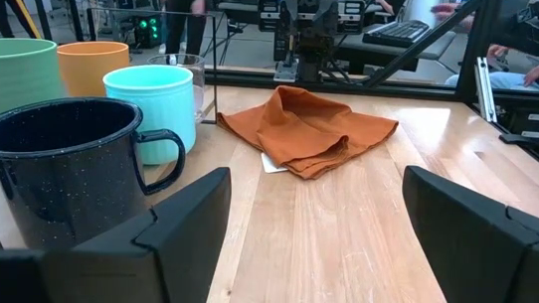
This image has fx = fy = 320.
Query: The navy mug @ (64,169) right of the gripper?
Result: no
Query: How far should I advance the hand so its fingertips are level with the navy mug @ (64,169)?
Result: Approximately 7.8 centimetres.
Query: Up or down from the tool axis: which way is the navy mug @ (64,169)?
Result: Down.
